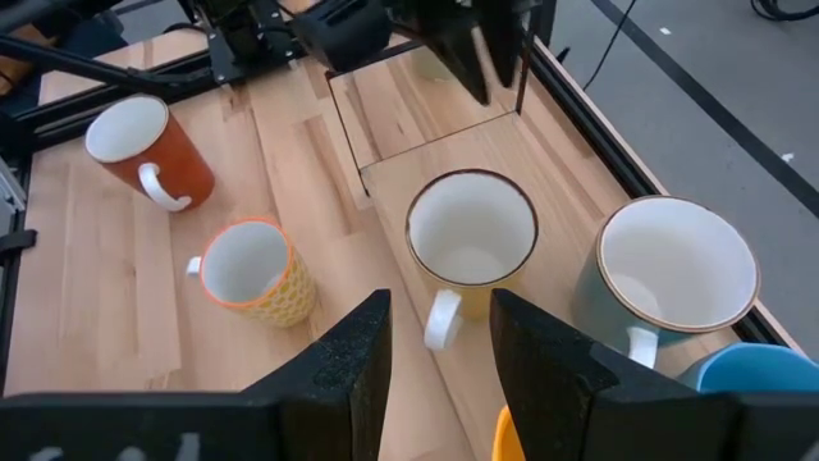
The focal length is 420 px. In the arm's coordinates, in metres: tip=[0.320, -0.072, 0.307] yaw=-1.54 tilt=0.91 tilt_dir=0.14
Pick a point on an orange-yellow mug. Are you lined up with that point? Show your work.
Orange-yellow mug: at (504, 434)
Going straight down, the gripper lands at: (464, 425)
Gap right in the image ≈ 0.025 m
Gap up in the image ≈ -0.016 m
Image right, in the arm's axes = (cos(yaw), sin(yaw)) = (cos(-1.54), sin(-1.54)) = (0.031, -1.000)
Image up, in the arm's axes = (-sin(yaw), cos(yaw)) = (1.000, 0.031)
Move = gap right × image right + gap up × image up = 0.025 × (0.031, -1.000) + (-0.016) × (1.000, 0.031) = (-0.015, -0.025) m
Target = tip + move = (0.320, -0.072) + (-0.015, -0.025) = (0.305, -0.097) m
Distance to move = √((-0.015)² + (-0.025)²) = 0.029 m
Lined up (within 0.02 m)? 0.029 ≥ 0.02, so no
